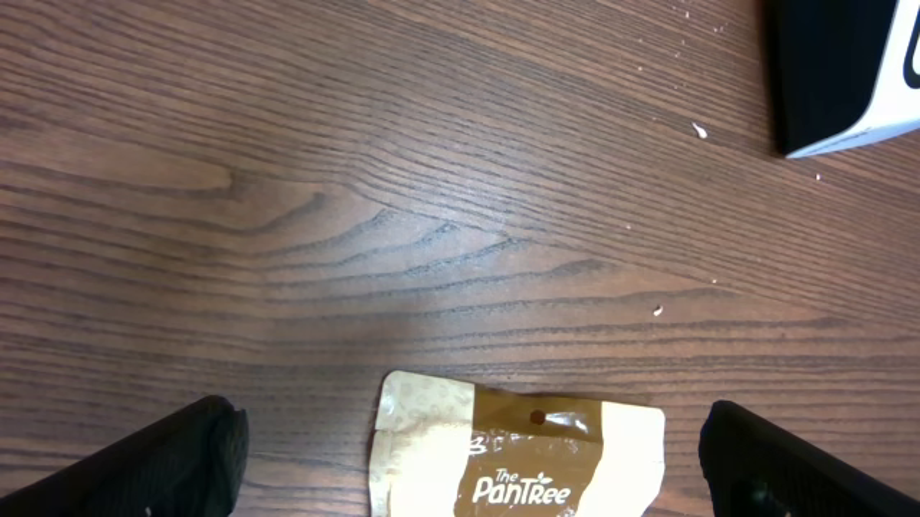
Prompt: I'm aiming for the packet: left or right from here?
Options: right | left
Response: right

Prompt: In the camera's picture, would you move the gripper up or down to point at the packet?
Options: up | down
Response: down

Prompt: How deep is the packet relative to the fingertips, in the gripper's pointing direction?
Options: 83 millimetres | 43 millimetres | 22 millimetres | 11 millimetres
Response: 83 millimetres

